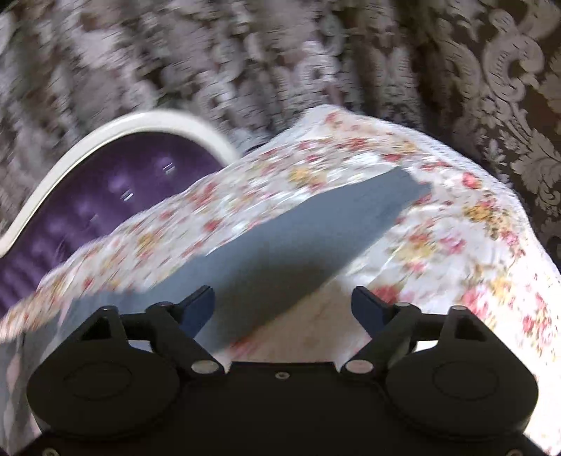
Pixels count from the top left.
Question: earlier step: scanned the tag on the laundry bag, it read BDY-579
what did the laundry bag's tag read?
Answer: BDY-579

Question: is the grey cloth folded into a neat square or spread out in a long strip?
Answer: it's spread out in a long strip.

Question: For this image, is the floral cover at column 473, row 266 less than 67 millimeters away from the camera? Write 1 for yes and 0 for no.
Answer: 0

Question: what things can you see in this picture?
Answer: there's a floral cover, a grey cloth, a purple padded panel with a pale curved edge, patterned fabric behind, and a black gripper.

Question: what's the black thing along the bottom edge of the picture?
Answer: the robot's gripper

